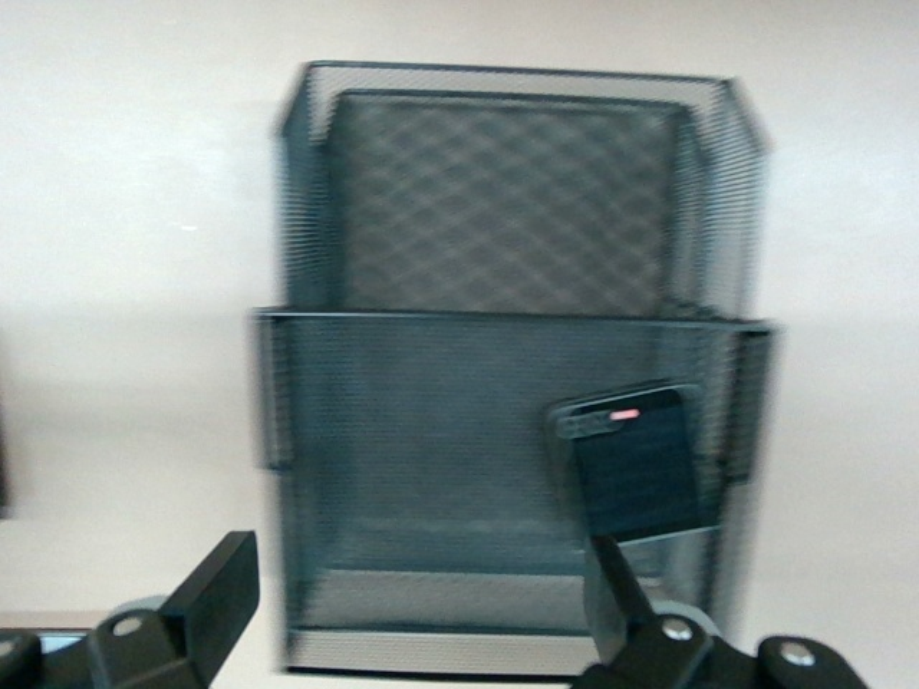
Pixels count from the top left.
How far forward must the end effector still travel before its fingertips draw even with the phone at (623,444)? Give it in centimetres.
The approach-axis offset between the TCP and the phone at (623,444) is 12.6 centimetres.
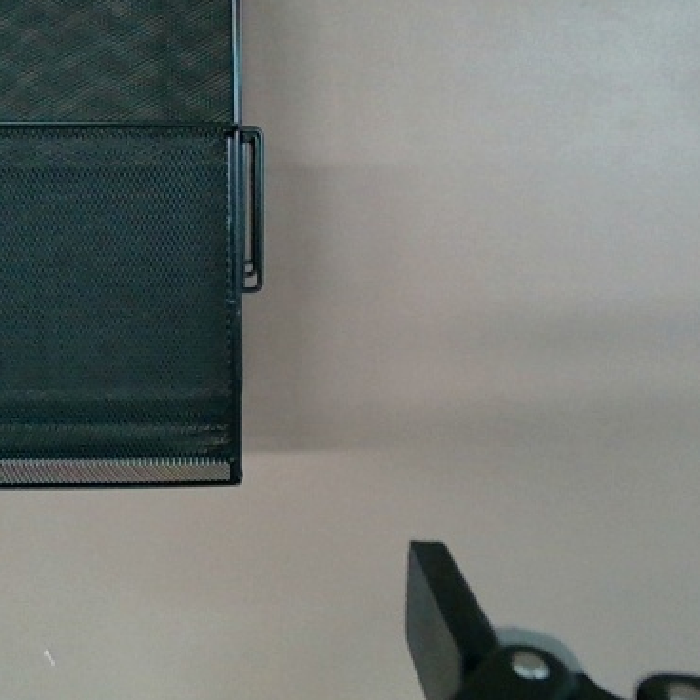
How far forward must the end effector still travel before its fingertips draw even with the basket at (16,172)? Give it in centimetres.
The approach-axis offset between the TCP and the basket at (16,172) is 37.5 centimetres.
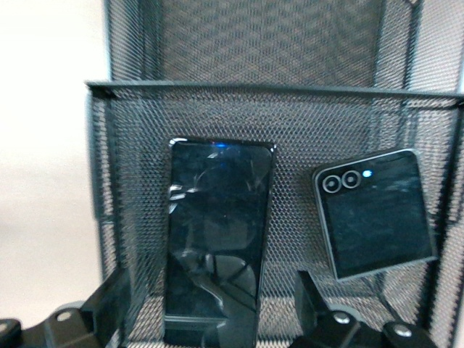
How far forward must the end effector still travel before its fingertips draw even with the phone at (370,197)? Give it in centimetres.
The approach-axis offset between the TCP and the phone at (370,197) is 3.3 centimetres.
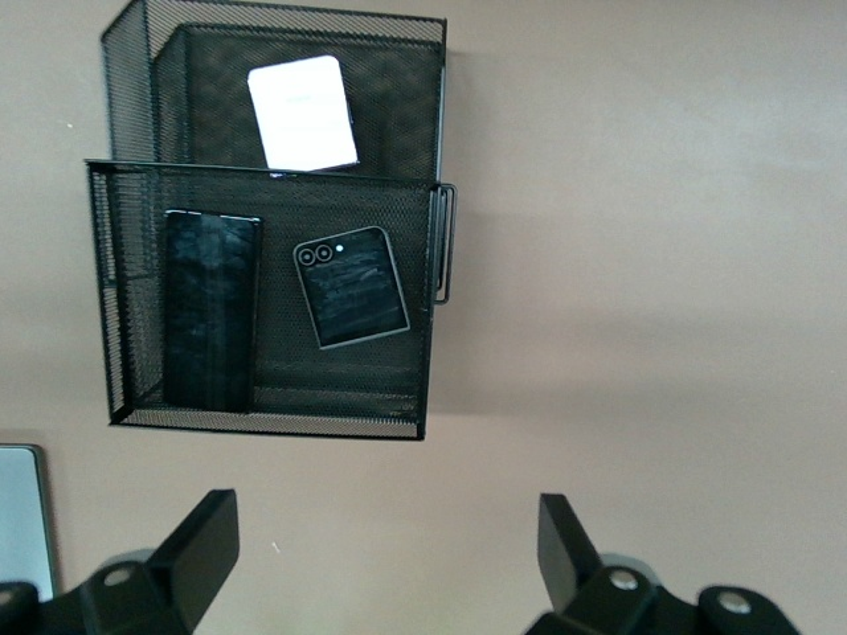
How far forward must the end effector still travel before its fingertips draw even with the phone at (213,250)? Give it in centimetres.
The approach-axis offset between the TCP and the phone at (213,250) is 25.0 centimetres.
